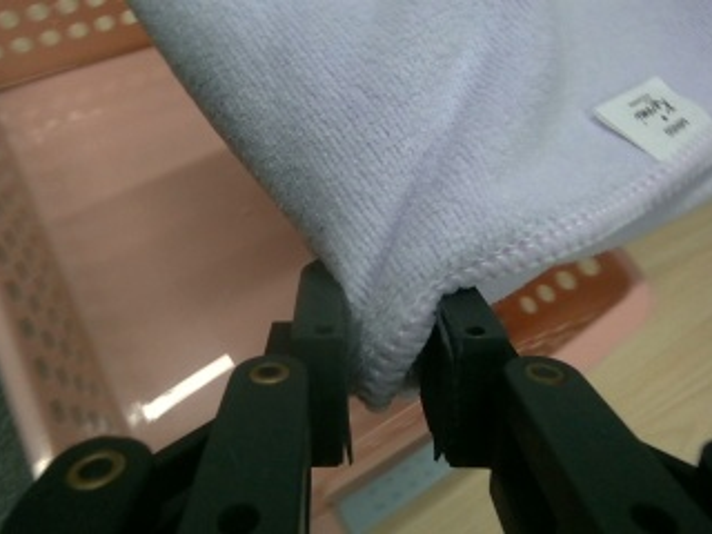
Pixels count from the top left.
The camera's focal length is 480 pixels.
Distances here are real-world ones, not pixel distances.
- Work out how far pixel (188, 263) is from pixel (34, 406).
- 11.7 cm.
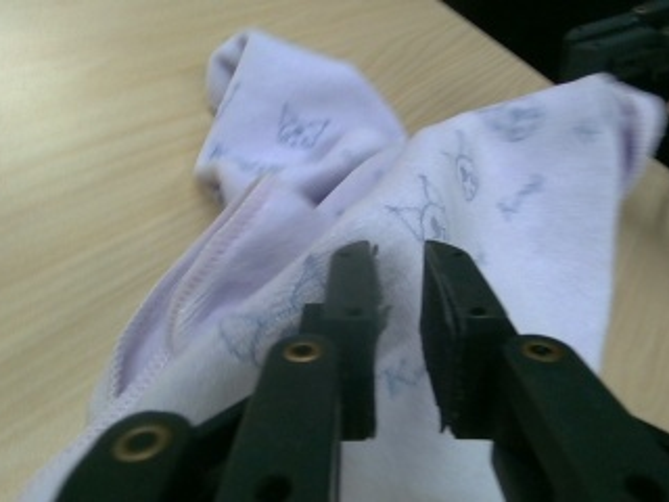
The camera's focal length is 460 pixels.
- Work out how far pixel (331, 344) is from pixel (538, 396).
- 3.0 cm.
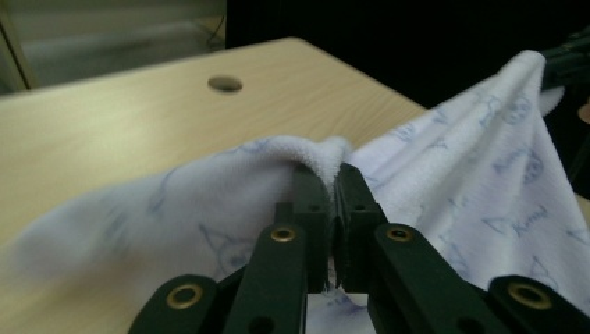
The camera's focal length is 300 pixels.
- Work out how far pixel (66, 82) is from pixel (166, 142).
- 141.7 cm.
